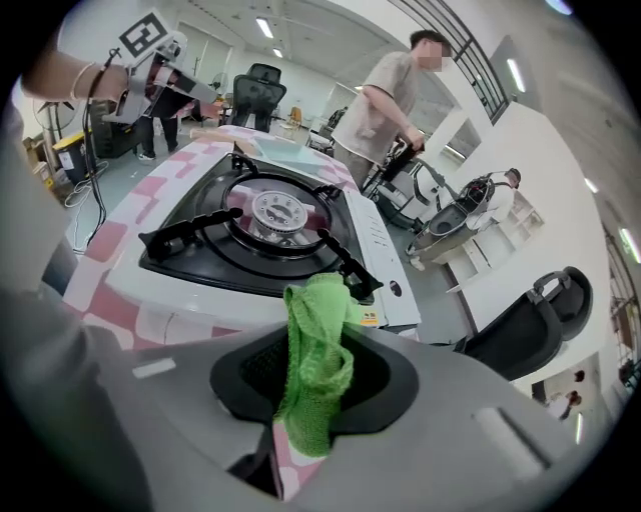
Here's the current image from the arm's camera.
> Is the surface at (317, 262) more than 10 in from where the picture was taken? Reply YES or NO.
NO.
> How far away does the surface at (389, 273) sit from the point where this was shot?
7.5 in.
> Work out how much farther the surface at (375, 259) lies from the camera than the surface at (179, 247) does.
3.8 in.
